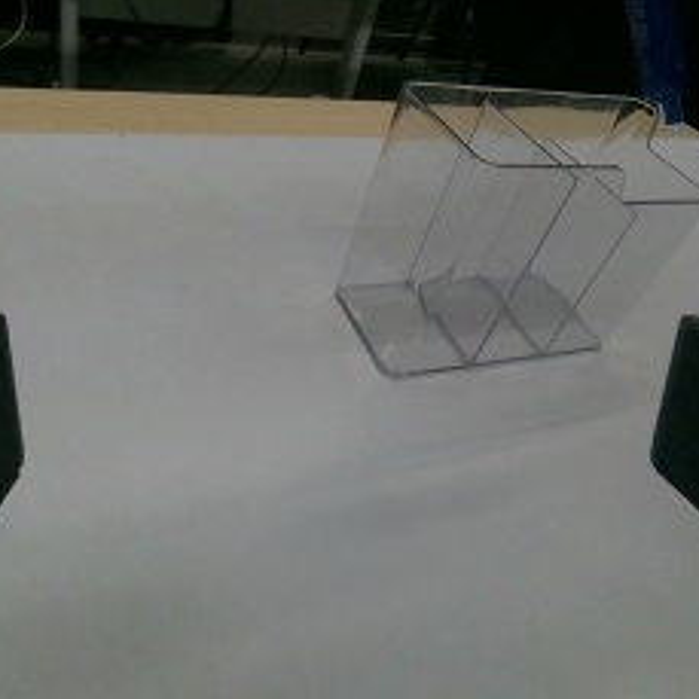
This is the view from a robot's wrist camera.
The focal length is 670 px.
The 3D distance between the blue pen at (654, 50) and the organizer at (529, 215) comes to 6 centimetres.
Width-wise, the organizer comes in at 13 centimetres.
